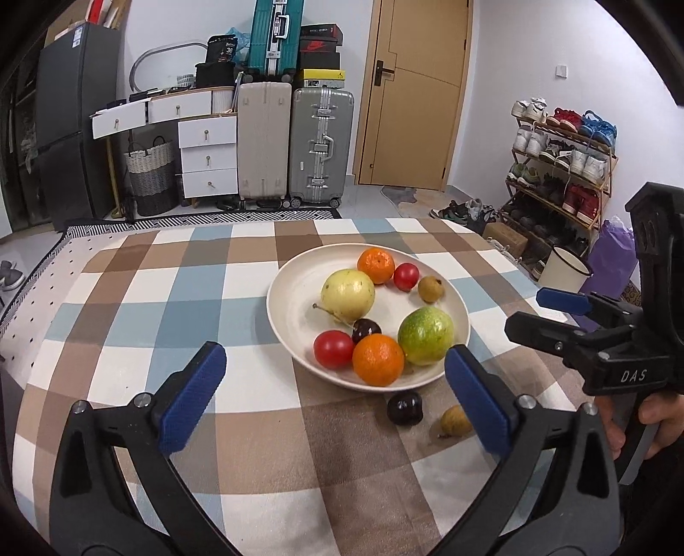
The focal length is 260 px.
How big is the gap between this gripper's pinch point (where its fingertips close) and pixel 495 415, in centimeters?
8.7

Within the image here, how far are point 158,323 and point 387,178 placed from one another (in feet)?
7.630

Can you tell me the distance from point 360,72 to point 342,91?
1.986 feet

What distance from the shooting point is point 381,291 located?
12.68 inches

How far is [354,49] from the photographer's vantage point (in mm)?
1534

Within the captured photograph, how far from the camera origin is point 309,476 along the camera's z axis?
0.149 meters

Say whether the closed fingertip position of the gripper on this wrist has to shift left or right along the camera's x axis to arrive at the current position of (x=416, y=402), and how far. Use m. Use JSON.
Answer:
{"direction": "right", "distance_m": 0.065}

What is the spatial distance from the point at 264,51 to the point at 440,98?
158.1 centimetres

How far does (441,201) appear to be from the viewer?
220.9 centimetres

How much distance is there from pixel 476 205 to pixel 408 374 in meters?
2.076

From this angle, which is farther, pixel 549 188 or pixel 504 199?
pixel 504 199

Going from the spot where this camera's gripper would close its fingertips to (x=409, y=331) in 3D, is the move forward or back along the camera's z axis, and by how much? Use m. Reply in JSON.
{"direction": "forward", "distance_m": 0.088}

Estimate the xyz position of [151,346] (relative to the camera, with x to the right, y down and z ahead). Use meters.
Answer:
(-0.194, 0.082, 0.219)

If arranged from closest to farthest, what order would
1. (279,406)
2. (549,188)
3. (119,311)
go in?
(279,406) → (119,311) → (549,188)

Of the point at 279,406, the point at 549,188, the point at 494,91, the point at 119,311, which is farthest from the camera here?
the point at 494,91

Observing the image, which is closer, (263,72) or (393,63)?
(263,72)

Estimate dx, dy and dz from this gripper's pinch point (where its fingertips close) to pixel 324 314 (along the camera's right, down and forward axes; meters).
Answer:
(-0.012, 0.016, 0.157)

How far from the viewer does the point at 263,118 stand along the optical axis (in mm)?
1345

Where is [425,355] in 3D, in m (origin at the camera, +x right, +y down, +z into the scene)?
(0.077, 0.074, 0.208)

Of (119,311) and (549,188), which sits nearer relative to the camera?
(119,311)

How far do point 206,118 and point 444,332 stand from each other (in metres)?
1.651

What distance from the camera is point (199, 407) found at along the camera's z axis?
3.02 inches

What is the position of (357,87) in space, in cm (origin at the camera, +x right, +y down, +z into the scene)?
(17.6, -145.1, 174.9)

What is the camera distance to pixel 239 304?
0.291m

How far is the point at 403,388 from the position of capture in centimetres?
18.8

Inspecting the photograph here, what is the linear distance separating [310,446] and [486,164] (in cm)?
246.3

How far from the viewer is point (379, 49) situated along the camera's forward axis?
1.554m
